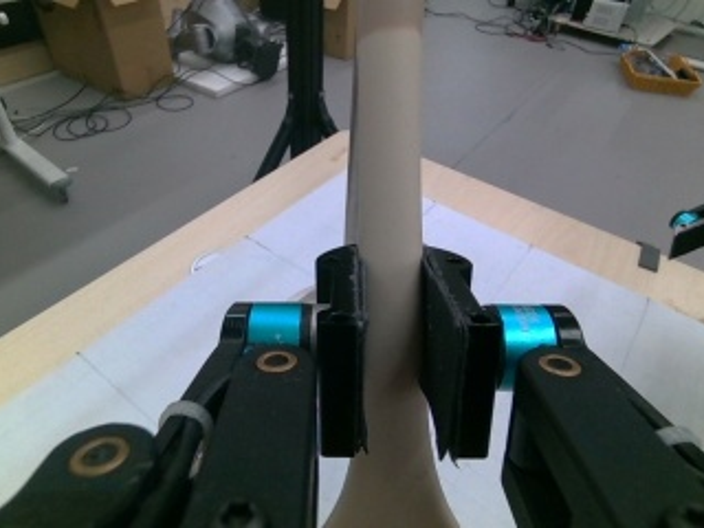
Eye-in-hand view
camera to pixel [449, 161] distance pls
Answer: 1.89 metres
From where this photo was taken, how far away is pixel [71, 333]?
Answer: 0.43 metres
How distant is pixel [3, 146] from pixel [610, 196]?
Answer: 2.22 metres
Camera-to-pixel [3, 146] range?
Answer: 1.70 metres
Of pixel [610, 196] and pixel [614, 93], which sits deeper in the scene?
Answer: Pixel [614, 93]
Looking at this photo, would you say pixel [348, 40] is nearer to the camera than pixel [73, 91]?
Answer: No
